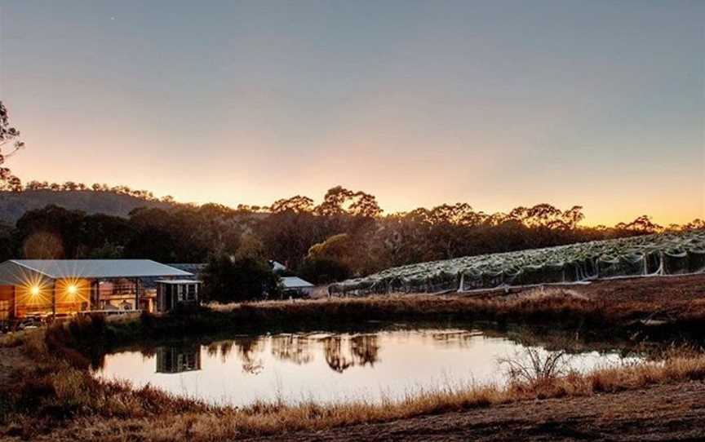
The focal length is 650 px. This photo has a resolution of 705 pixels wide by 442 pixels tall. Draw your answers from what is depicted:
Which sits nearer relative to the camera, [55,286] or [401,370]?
[401,370]

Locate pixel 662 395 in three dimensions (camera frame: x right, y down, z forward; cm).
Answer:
(393, 222, 820)

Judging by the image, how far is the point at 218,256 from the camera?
41188mm

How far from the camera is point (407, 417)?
8586mm

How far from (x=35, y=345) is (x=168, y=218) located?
54.9 m

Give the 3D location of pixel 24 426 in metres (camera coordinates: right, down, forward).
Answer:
(-4.71, 2.95, 9.31)

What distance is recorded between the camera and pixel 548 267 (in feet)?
126

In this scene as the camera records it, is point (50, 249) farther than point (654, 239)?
Yes

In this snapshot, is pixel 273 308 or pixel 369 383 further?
pixel 273 308

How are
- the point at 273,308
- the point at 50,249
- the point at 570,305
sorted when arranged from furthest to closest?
the point at 50,249, the point at 273,308, the point at 570,305

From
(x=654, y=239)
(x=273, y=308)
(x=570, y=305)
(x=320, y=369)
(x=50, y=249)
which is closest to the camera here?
(x=320, y=369)

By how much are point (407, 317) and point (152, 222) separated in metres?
46.2

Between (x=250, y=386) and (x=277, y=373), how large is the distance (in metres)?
1.76

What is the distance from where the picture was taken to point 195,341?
27.7m

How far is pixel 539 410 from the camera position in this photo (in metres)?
8.03

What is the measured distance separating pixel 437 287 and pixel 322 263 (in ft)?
64.2

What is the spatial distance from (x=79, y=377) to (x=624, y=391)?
10715 mm

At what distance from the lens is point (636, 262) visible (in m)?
35.5

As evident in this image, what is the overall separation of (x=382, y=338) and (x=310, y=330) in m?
5.82

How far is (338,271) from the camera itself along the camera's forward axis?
6103cm

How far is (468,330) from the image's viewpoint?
27.7m

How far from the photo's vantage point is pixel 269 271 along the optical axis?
139 feet

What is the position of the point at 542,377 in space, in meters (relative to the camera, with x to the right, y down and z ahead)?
(3.22, 2.65, 10.99)
